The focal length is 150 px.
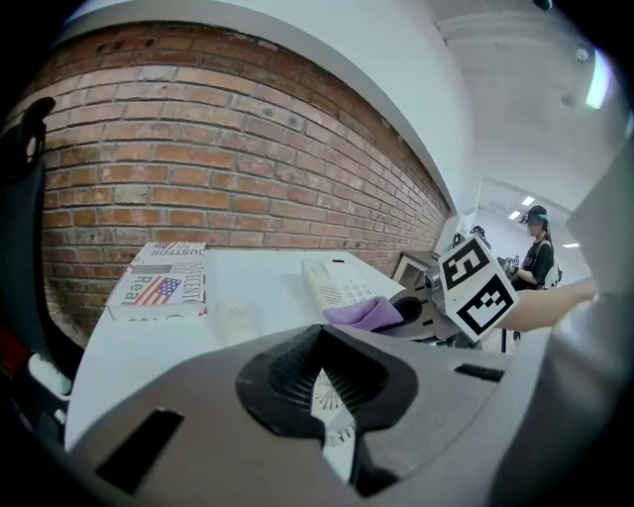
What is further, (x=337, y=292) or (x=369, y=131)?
(x=369, y=131)

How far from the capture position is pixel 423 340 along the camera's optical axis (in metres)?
0.15

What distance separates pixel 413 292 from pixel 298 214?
461mm

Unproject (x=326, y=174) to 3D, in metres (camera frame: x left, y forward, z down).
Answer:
(-0.031, 0.543, -0.304)

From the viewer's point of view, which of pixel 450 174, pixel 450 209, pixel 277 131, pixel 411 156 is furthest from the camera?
pixel 450 209

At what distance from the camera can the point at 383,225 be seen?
0.90m

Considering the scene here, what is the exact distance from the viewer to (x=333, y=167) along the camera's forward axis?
1.790 ft

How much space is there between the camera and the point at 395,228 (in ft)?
3.28

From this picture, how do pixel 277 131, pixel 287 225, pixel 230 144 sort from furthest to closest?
pixel 287 225, pixel 277 131, pixel 230 144

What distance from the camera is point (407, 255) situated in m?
1.17

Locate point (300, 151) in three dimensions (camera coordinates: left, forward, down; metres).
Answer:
(0.060, 0.452, -0.348)

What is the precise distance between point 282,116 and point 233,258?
47.3cm

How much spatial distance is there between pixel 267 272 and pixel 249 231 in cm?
17.5

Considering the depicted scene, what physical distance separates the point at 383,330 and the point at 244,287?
287 mm

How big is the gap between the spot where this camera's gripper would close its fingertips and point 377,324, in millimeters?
111

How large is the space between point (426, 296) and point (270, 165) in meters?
0.51

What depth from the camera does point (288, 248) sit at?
58.7cm

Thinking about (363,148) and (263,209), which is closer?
(263,209)

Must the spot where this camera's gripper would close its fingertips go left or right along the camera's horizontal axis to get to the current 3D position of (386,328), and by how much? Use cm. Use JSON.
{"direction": "right", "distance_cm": 8.6}

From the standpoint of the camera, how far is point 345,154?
1.800 feet

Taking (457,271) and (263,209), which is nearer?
(457,271)

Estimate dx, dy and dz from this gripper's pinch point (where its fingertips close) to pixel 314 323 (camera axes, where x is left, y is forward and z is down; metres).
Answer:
(0.015, 0.157, 0.080)

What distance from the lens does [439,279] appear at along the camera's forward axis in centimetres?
15.2

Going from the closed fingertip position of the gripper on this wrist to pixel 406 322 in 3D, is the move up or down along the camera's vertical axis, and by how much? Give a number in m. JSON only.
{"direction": "down", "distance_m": 0.037}

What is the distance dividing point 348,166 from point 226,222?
520mm

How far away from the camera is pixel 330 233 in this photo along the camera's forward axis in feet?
2.22

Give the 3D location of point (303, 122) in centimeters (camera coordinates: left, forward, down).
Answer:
(4.9, 41.0, -44.1)
